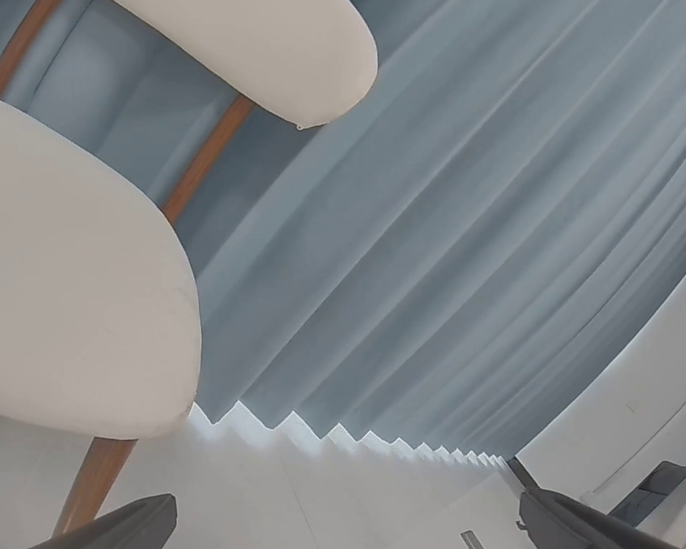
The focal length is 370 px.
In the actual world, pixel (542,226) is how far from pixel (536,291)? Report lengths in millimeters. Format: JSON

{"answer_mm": 240}

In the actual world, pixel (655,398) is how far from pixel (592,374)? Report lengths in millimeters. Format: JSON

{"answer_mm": 539}

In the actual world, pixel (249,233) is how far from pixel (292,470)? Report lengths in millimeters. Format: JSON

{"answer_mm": 636}

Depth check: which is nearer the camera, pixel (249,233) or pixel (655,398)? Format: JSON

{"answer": "pixel (249,233)"}

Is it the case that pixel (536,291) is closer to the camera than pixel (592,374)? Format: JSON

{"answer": true}

